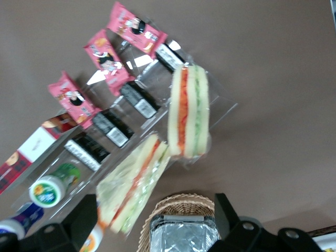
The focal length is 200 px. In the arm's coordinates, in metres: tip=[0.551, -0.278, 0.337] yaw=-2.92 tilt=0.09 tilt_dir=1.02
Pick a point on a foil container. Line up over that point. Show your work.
Foil container: at (181, 231)
Going straight down, the gripper lands at: (167, 156)
Error right in the picture: about 0.011 m
Error up in the picture: about -0.266 m
Picture right, in the arm's axes = (cos(yaw), sin(yaw)) = (cos(-2.92), sin(-2.92)) = (-0.976, -0.220)
Picture up, in the arm's axes = (-sin(yaw), cos(yaw)) = (0.220, -0.976)
Move = error right * picture right + error up * picture up = 0.011 * (-0.976, -0.220) + (-0.266) * (0.220, -0.976) = (-0.069, 0.257) m
Target = tip + move = (0.551, -0.278) + (-0.069, 0.257) = (0.482, -0.021) m
Distance to move = sqrt((-0.069)^2 + 0.257^2) = 0.266 m
Lined up to begin with (within 0.02 m)? 0.266 >= 0.02, so no
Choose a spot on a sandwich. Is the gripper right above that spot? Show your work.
Sandwich: at (188, 113)
Going straight down, the gripper lands at: (167, 156)
Error right in the picture: about 0.026 m
Error up in the picture: about 0.047 m
Picture right, in the arm's axes = (cos(yaw), sin(yaw)) = (cos(-2.92), sin(-2.92)) = (-0.976, -0.220)
Picture up, in the arm's axes = (-sin(yaw), cos(yaw)) = (0.220, -0.976)
Move = error right * picture right + error up * picture up = 0.026 * (-0.976, -0.220) + 0.047 * (0.220, -0.976) = (-0.015, -0.052) m
Target = tip + move = (0.551, -0.278) + (-0.015, -0.052) = (0.536, -0.330) m
Distance to move = sqrt((-0.015)^2 + (-0.052)^2) = 0.054 m
Lined up (within 0.02 m)? 0.054 >= 0.02, so no
